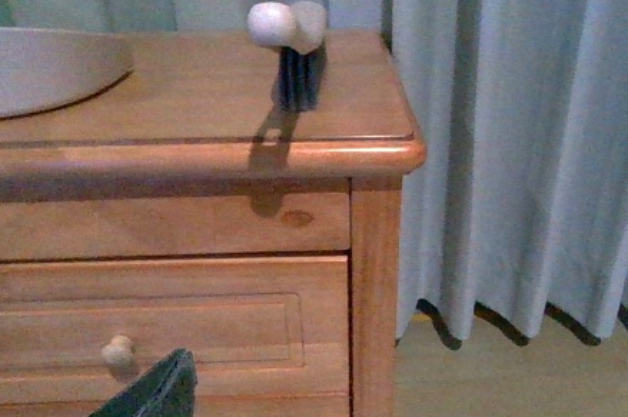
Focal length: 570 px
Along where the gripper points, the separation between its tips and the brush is 381 millimeters.
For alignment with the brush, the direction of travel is left.
